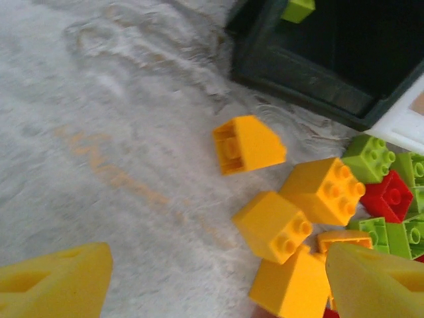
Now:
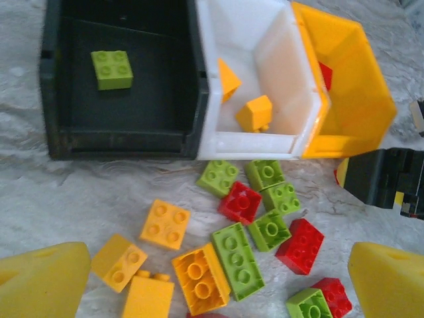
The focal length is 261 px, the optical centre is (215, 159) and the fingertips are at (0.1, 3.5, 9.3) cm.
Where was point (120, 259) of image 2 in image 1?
[288, 224]
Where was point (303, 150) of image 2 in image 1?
out of view
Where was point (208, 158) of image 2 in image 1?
[378, 134]
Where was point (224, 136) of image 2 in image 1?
[410, 115]
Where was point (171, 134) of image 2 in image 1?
[362, 92]
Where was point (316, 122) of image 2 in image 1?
out of view
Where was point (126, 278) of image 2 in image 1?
[294, 250]
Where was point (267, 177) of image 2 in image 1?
[418, 175]
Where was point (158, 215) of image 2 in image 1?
[338, 178]
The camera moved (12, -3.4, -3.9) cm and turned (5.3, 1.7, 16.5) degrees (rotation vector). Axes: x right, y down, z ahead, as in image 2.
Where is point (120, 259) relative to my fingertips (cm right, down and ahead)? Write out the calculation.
Match in image 1: (288, 224)
Lens distortion: small
With the camera's turn undone = (288, 224) rotated by (-5.3, -1.7, -16.5) degrees = (301, 226)
Disparity in x = 301 - 120 = 181 px
Pixels from centre = 301 - 215 = 86 px
Depth = (focal length · move right - pixels from centre · move ahead) / disparity = (261 · 12 - 86 · (-3.9)) / 181 = (3132 - (-335.4)) / 181 = 3467.4 / 181 = 19.2 cm
Right of the camera = (x - centre x) · depth / focal length = (120 - 215) · 19.2 / 261 = -7.0 cm
Down from the camera = (y - centre y) · depth / focal length = (259 - 159) · 19.2 / 261 = 7.4 cm
From the fingertips = (right, down, depth) - fingertips = (-7.0, 7.4, 19.2) - (0.1, 3.5, 9.3) = (-7.1, 3.9, 9.9) cm
Would the fingertips close on that exact spot? no
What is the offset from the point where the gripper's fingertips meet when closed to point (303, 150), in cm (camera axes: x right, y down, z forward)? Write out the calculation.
Match in image 1: out of view, so can't triangulate
Estimated depth ≈ 28.4 cm
Right of the camera = (x - centre x) · depth / focal length = (303 - 215) · 28.4 / 261 = 9.6 cm
Down from the camera = (y - centre y) · depth / focal length = (150 - 159) · 28.4 / 261 = -1.0 cm
From the fingertips = (right, down, depth) - fingertips = (9.6, -1.0, 28.4) - (0.1, 3.5, 9.3) = (9.5, -4.5, 19.1) cm
Would the fingertips close on that exact spot? no
